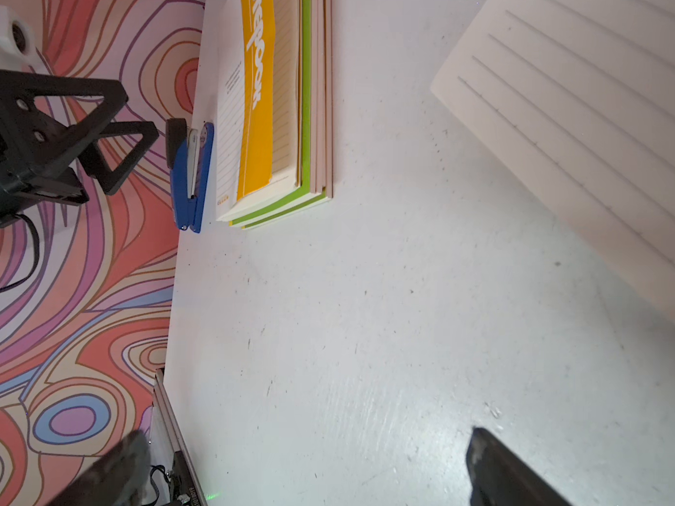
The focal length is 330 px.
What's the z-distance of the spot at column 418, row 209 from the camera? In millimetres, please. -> ~196 millimeters
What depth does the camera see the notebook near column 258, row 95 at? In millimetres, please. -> ~277 millimeters
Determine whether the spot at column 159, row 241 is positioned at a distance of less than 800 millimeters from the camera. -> yes
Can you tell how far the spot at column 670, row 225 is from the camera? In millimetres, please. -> ~119 millimeters
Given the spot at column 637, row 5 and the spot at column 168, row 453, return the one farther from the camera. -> the spot at column 168, row 453
